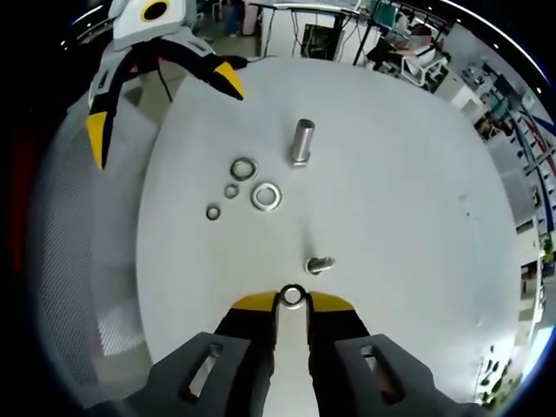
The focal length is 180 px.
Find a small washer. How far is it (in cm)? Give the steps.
Pixel: (267, 186)
Edge pixels: (256, 186), (276, 207)
Size in the image = sqrt((276 - 256)^2 + (207 - 186)^2) = 29 px
Actual size: about 3.5 cm
Depth = focal length * actual size / size in the image = 180 * 3.5 / 29 = 21.7 cm
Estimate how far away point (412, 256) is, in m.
0.207
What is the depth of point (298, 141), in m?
0.197
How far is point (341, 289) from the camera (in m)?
0.186
